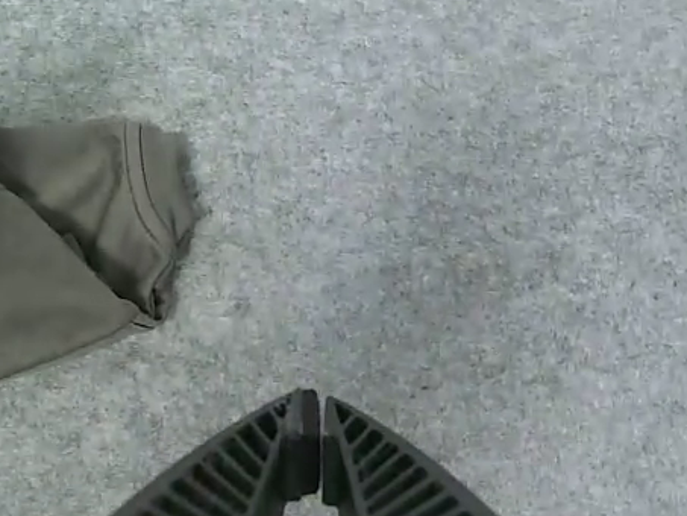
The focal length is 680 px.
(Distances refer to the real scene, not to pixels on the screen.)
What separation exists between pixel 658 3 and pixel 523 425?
29.0 cm

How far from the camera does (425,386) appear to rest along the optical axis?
1.145 ft

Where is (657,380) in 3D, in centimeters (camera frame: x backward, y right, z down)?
(-37.2, 17.5, 6.8)

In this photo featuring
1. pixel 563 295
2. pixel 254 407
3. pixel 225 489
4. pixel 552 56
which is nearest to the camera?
pixel 225 489

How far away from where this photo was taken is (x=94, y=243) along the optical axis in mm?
339

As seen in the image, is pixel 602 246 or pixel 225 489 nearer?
pixel 225 489

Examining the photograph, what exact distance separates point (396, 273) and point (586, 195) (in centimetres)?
12.7

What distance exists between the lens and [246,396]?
0.33 meters

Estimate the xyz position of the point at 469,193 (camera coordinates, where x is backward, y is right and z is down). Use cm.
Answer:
(-38.5, 7.1, -3.6)

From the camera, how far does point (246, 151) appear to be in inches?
14.47

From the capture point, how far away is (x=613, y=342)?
0.37 metres

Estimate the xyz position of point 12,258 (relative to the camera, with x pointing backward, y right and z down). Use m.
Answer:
(-0.324, -0.153, 0.001)

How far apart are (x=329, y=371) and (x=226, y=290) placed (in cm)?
6.5

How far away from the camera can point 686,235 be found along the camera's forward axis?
400 mm

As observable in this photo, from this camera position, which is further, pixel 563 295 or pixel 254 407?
pixel 563 295

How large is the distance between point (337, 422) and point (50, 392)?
0.23m

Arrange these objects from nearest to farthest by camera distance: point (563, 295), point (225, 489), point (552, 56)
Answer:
point (225, 489) → point (563, 295) → point (552, 56)

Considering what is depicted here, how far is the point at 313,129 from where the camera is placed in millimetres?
379

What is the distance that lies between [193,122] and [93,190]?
0.06 meters

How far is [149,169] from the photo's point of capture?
355mm

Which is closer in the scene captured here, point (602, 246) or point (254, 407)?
point (254, 407)

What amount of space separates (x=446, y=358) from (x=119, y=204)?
184 mm

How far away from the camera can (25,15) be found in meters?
0.37
